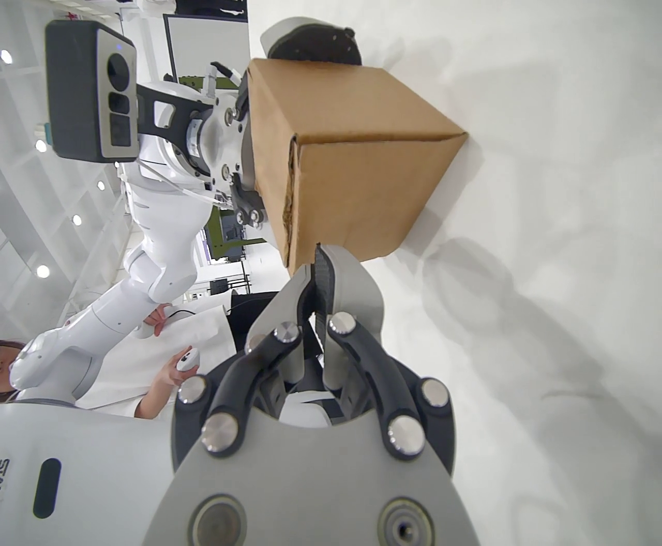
- Tell me if the surface at [353, 269] is beyond 20 centimetres from the camera. Answer yes or no.
- No
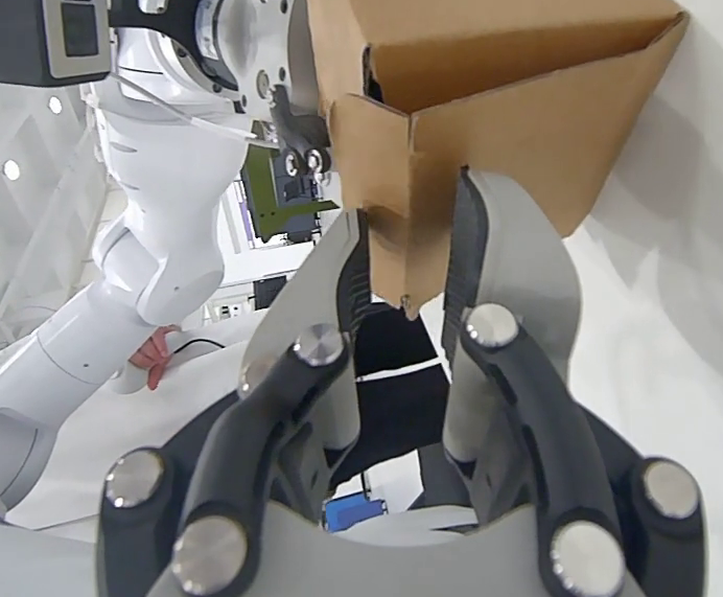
- Tell me if the surface at [488, 61] is beyond 7.2 centimetres from the camera. Answer yes or no.
- Yes
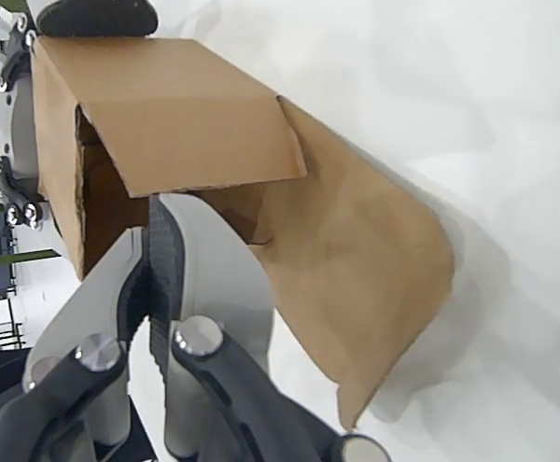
- Tell me if the surface at [427, 230] is beyond 30 centimetres from the camera. Answer yes or no.
- No
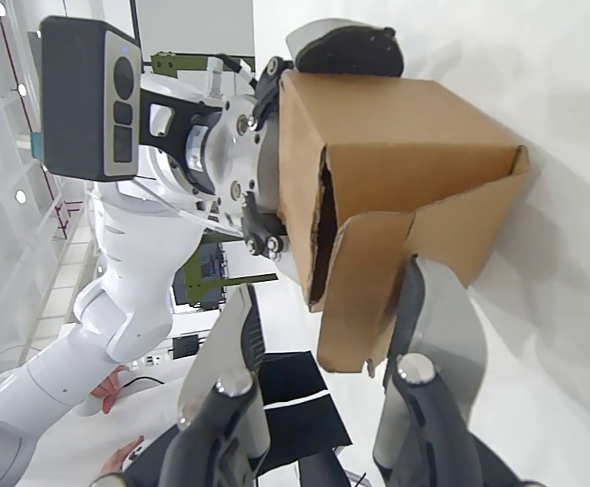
- Tell me if the surface at [452, 127] is beyond 10 centimetres from the camera. Answer yes or no.
- Yes
